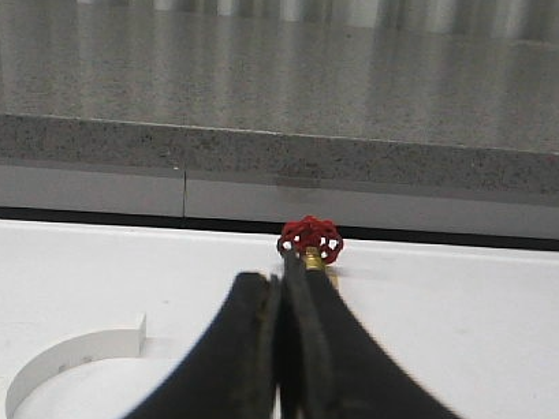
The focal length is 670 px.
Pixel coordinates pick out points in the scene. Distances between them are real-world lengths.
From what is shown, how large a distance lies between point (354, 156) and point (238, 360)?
1.590ft

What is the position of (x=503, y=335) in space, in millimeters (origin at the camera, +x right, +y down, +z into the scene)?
(160, 89, 489)

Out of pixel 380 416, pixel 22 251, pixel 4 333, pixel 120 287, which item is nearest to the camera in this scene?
pixel 380 416

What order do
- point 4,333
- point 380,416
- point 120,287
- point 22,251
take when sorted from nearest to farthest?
point 380,416 → point 4,333 → point 120,287 → point 22,251

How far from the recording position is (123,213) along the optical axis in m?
0.604

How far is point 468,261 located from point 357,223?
3.98 inches

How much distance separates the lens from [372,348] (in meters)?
0.093

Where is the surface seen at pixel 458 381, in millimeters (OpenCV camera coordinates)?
(114, 109, 438)

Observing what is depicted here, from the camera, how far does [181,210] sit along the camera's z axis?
0.604 metres

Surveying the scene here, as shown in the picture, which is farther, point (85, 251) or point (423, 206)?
point (423, 206)

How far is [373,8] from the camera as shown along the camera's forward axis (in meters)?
1.104

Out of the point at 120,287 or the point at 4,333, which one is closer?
the point at 4,333

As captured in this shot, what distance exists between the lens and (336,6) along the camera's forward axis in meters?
1.132

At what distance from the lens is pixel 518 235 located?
0.620m

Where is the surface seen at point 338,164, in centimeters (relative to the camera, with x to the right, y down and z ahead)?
(5.0, -3.8, 56.8)

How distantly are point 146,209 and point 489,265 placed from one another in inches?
11.95

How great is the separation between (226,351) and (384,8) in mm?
1100

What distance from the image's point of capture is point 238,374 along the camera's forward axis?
0.087 metres

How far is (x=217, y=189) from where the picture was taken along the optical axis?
1.949 feet

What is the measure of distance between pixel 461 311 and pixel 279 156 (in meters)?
0.191

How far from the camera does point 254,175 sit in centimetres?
57.5

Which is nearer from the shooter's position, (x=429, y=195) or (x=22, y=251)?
(x=22, y=251)
